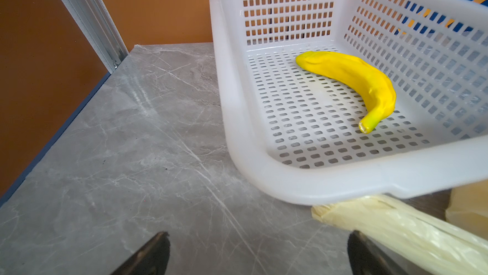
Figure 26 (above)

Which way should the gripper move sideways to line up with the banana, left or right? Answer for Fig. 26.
Right.
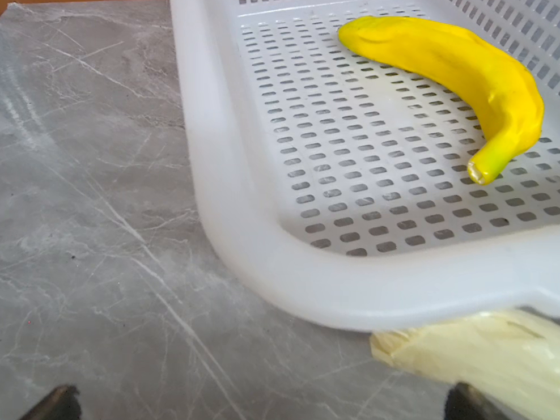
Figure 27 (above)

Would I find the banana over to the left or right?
Right.
